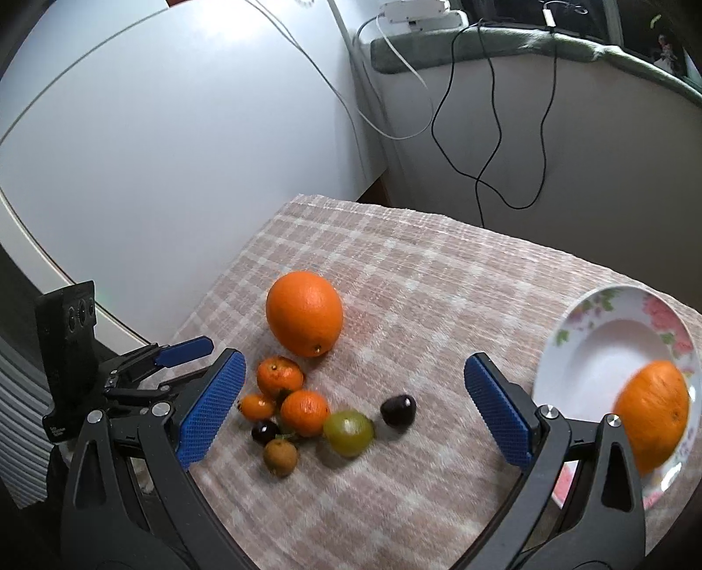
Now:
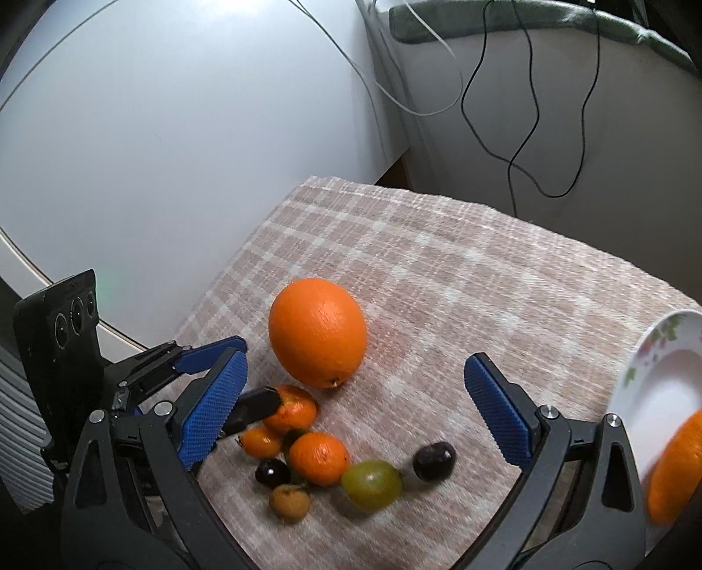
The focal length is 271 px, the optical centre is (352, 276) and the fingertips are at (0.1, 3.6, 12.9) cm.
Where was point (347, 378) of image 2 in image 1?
[328, 350]
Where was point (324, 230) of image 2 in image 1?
[310, 239]
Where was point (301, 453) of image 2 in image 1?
[290, 404]
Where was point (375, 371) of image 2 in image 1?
[350, 345]
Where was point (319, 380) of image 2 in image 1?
[305, 348]
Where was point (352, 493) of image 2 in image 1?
[333, 444]
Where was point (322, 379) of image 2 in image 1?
[308, 346]
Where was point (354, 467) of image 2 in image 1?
[334, 415]
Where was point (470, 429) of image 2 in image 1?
[428, 386]
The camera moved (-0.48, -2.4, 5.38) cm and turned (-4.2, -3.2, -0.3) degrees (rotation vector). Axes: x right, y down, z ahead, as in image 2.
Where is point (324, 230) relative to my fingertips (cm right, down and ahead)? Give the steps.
In image 1: (310, 239)
Lens distortion: too large to triangulate
Depth ≈ 28.2 cm
Right of the camera = (x − centre x) × depth ÷ focal length = (324 − 352) × 28.2 ÷ 271 = -2.9 cm
Down from the camera = (y − centre y) × depth ÷ focal length = (230 − 276) × 28.2 ÷ 271 = -4.8 cm
From the fingertips = (right, down, depth) − fingertips = (-2.9, -4.8, 28.2) − (0.1, 3.6, 12.9) = (-3.0, -8.4, 15.3) cm
Would closing now pinch that exact spot? no
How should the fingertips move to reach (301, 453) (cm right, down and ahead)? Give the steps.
In image 1: (290, 404)
Lens distortion: too large to triangulate
Depth ≈ 13.2 cm
Right of the camera ≈ -3.0 cm
Down from the camera ≈ 10.3 cm
From the fingertips = (right, down, depth) − fingertips = (-3.0, 10.3, 13.2) − (0.1, 3.6, 12.9) = (-3.1, 6.7, 0.3) cm
Would closing now pinch that exact spot? no
